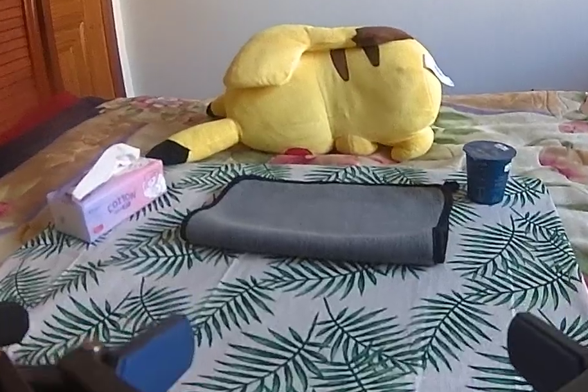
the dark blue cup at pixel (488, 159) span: 8 centimetres
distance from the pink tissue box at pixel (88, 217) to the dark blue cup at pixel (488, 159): 48 centimetres
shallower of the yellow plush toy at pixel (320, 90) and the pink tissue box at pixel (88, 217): the pink tissue box
